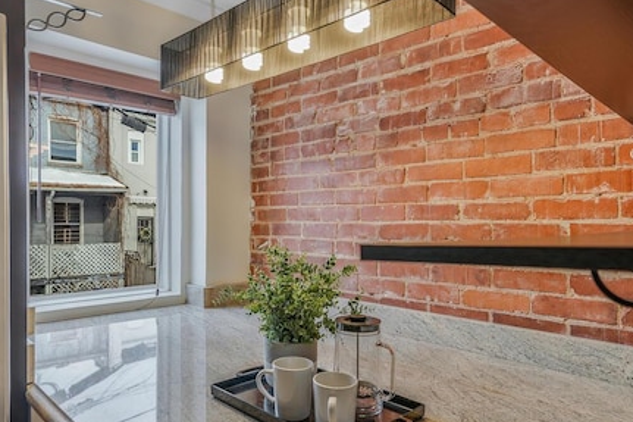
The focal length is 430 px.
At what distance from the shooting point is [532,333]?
1.25 meters

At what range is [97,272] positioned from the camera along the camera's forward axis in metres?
1.90

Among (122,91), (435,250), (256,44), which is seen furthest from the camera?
(122,91)

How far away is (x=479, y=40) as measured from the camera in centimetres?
140

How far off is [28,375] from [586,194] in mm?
1549

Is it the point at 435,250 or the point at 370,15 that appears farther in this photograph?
the point at 370,15

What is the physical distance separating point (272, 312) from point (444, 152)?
0.82 metres

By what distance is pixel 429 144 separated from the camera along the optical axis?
1.52 m

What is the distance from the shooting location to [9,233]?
1.01 meters

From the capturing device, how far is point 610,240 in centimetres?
49

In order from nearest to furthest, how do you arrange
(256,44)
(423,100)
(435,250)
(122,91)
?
(435,250) < (256,44) < (423,100) < (122,91)

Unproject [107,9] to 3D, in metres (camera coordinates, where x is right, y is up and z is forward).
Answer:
(-0.83, 0.80, 1.72)

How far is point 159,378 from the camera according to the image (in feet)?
3.62

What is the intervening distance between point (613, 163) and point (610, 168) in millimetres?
13

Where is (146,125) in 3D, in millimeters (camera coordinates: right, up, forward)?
(-829, 411, 2080)

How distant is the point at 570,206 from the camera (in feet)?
4.07

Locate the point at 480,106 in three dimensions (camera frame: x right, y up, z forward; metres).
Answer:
(0.51, 0.32, 1.40)

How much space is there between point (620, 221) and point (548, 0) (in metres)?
0.83

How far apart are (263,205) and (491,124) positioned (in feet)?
3.63

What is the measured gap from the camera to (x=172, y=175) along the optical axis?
2.10 m

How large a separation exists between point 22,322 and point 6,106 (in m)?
0.53

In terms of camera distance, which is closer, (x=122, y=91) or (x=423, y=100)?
(x=423, y=100)

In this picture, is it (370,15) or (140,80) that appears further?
(140,80)
